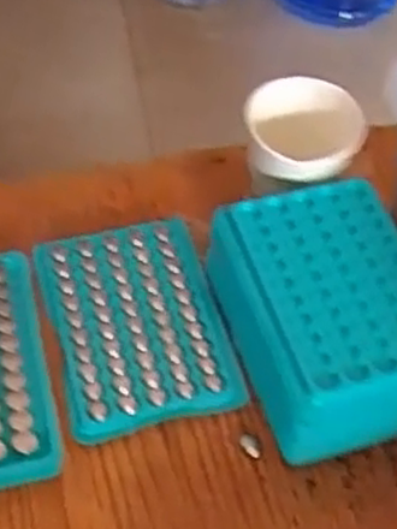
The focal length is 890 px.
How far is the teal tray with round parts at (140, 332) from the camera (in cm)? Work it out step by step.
Edges: (111, 229), (159, 424)
Actual span ≈ 11.4 cm
Span in pixels = √((159 - 111)² + (424 - 229)²) = 201 px
Depth = focal length · actual span / span in pixels = 890 · 11.4 / 201 = 50.5 cm
